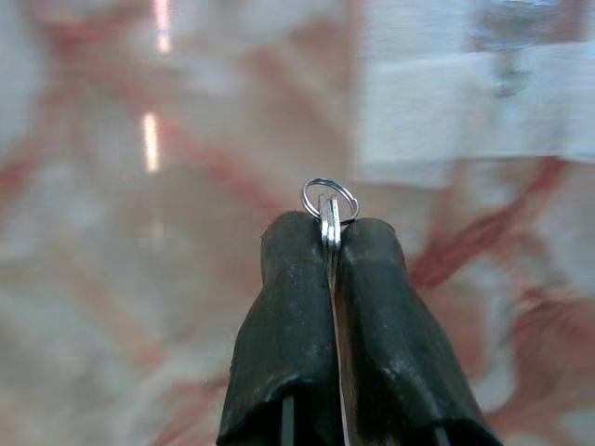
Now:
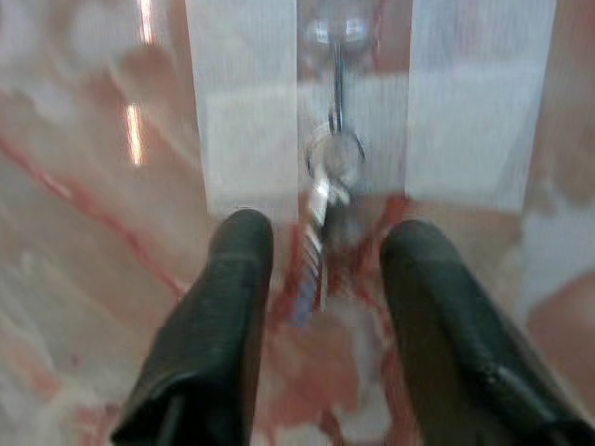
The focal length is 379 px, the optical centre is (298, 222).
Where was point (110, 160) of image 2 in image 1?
[259, 129]
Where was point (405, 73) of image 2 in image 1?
[579, 41]
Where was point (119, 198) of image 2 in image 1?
[262, 167]
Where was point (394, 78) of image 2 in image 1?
[567, 46]
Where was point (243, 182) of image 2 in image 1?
[396, 149]
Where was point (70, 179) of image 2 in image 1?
[213, 149]
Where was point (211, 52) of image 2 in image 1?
[383, 24]
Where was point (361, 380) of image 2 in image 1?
[487, 345]
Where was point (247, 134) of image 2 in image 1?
[408, 102]
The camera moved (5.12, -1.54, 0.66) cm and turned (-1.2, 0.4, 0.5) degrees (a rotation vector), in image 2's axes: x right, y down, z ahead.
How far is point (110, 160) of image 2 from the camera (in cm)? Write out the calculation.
Match in image 1: (259, 129)
Lens distortion: small
Corrected for the turn = (259, 129) rotated by (1.2, -0.4, -0.5) degrees = (255, 121)
Shift in x = 255 - 110 = 145 px
Pixels from centre = 255 - 298 = -43 px
Depth = (focal length * move right - pixels from centre * move ahead) / shift = (379 * 5.12 - (-43) * 0.66) / 145 = (1940.48 - (-28.38)) / 145 = 1968.86 / 145 = 13.6 cm
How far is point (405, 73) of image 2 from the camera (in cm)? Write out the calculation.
Match in image 1: (579, 41)
Lens distortion: small
Corrected for the turn = (579, 41) rotated by (1.2, -0.4, -0.5) degrees = (576, 30)
Shift in x = 576 - 405 = 171 px
Pixels from centre = 576 - 298 = 278 px
Depth = (focal length * move right - pixels from centre * move ahead) / shift = (379 * 5.12 - 278 * 0.66) / 171 = (1940.48 - 183.48) / 171 = 1757 / 171 = 10.3 cm
